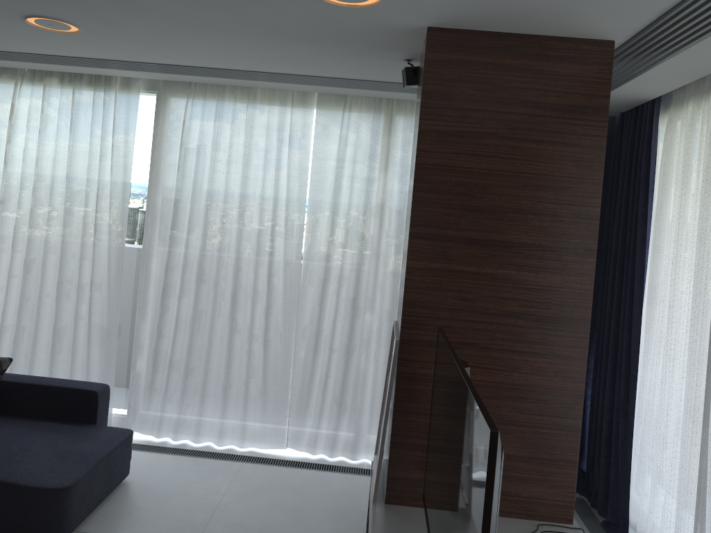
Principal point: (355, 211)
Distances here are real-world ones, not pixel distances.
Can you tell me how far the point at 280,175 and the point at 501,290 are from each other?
2.15m

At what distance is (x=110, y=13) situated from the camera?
112 inches

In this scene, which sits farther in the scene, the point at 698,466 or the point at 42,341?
the point at 42,341

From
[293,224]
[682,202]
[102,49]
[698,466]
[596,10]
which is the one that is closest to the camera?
[596,10]

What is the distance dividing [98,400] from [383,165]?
7.82 feet

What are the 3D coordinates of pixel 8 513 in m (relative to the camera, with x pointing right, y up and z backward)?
(-1.66, -1.44, -2.93)

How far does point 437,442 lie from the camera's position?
2.19 metres

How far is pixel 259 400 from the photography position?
4.34 metres

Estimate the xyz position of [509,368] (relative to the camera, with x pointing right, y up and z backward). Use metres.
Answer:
(0.65, -0.66, -2.59)

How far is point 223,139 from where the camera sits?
438 cm

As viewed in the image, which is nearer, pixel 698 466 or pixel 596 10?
pixel 596 10

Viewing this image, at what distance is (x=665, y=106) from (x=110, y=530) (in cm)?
388

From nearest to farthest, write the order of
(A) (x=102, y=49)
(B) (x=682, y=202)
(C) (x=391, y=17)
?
(C) (x=391, y=17) → (B) (x=682, y=202) → (A) (x=102, y=49)

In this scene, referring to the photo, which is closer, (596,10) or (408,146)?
(596,10)

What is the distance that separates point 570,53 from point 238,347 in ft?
9.72

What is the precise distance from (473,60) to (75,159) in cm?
313

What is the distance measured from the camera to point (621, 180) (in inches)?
155

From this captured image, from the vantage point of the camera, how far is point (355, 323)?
14.0ft

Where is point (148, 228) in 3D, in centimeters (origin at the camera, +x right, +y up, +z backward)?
(-152, -12, -451)

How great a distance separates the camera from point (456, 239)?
261 cm

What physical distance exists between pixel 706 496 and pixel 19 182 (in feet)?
15.3

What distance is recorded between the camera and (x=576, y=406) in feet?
8.47

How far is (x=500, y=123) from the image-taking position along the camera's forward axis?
2.61 m
